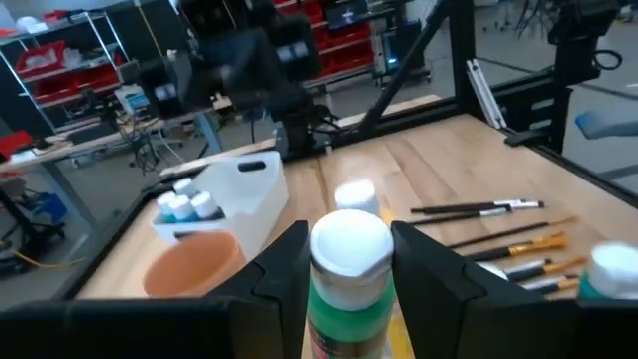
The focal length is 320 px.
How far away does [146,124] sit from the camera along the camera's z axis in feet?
6.337

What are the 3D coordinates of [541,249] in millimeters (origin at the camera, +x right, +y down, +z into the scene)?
(228, 70, 332)

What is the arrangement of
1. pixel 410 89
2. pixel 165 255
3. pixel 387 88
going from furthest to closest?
1. pixel 410 89
2. pixel 387 88
3. pixel 165 255

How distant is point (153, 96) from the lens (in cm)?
34.0

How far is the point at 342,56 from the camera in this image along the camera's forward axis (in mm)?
4074

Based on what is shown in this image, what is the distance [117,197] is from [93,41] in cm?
229.3

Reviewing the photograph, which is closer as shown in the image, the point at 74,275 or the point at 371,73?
the point at 74,275

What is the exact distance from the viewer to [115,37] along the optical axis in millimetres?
3945

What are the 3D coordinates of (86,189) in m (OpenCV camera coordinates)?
(-2.521, 0.081, 3.421)

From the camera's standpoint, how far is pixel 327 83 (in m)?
4.209

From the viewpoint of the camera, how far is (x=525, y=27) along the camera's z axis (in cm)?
456.1

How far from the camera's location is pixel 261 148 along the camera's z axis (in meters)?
0.805

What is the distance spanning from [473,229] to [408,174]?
0.562ft

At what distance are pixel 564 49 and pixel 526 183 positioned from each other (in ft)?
1.376

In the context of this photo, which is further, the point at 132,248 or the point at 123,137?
the point at 123,137

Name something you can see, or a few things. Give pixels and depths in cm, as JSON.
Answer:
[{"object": "white tub", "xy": [234, 194], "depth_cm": 59.4}, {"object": "white cap", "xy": [348, 261], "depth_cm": 9.7}]

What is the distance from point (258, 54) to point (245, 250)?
0.801ft

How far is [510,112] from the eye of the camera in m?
0.680
